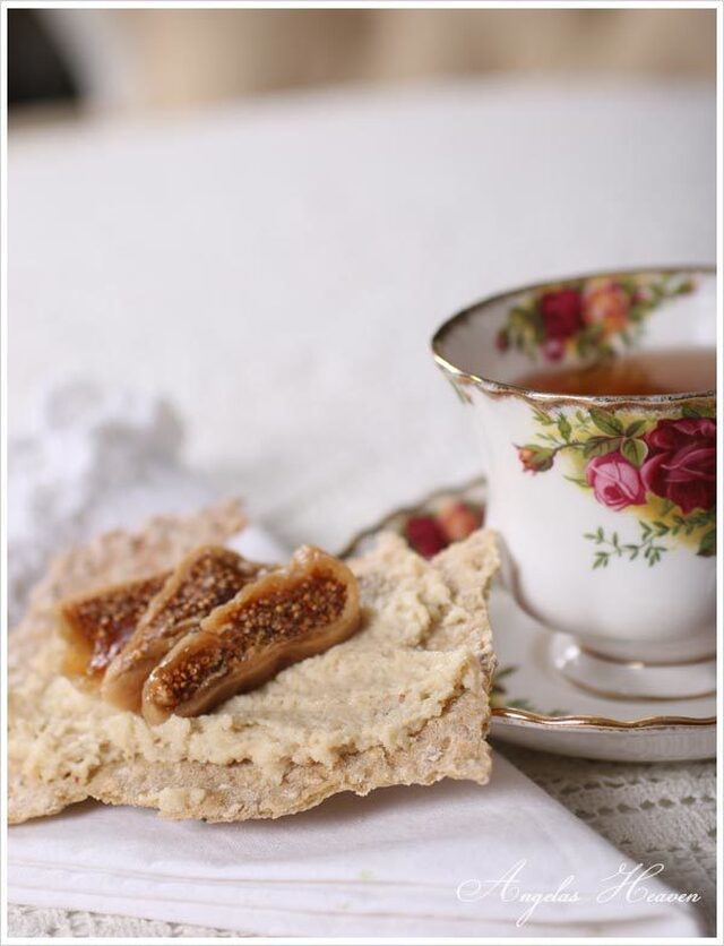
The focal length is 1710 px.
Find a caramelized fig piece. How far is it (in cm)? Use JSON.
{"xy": [256, 636], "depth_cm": 35.7}
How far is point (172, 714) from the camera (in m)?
0.347
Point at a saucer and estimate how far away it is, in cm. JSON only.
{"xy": [556, 696], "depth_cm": 38.8}
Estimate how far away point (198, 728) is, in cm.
34.6
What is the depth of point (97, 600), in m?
0.381
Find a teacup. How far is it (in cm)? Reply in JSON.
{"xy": [598, 475], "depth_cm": 37.5}
